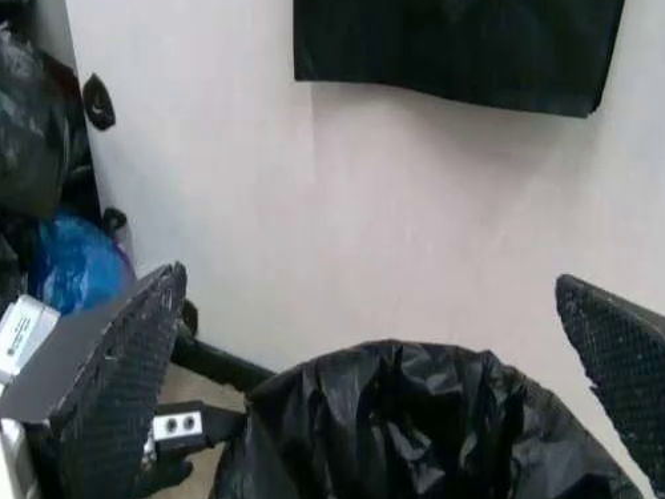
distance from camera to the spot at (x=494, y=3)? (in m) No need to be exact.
0.39 m
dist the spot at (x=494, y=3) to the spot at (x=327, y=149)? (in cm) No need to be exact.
22 cm
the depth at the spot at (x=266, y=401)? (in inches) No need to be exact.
12 in
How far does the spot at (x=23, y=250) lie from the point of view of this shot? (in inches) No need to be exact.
22 in
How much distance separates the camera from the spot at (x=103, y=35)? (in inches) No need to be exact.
25 in
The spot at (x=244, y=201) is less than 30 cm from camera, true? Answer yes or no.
no
